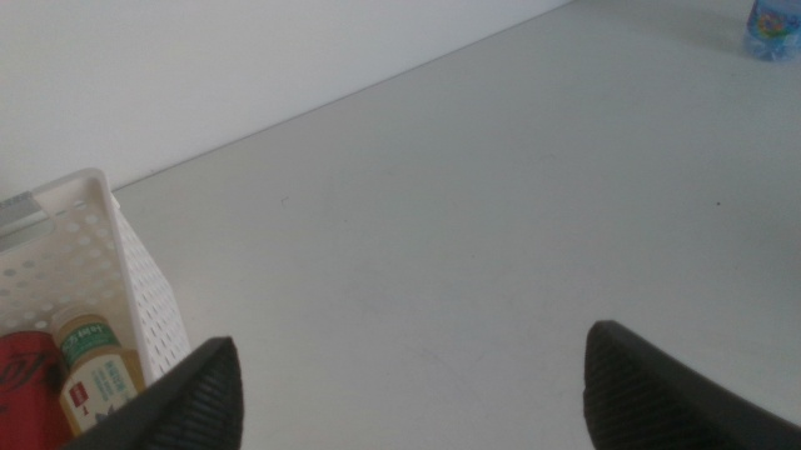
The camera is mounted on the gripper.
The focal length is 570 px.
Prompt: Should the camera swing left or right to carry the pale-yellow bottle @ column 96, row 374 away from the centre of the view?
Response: right

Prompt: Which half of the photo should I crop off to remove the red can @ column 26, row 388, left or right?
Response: left

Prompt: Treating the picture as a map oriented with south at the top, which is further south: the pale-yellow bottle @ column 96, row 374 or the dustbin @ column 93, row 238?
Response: the dustbin

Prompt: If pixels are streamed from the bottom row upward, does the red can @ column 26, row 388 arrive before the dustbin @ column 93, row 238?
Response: yes

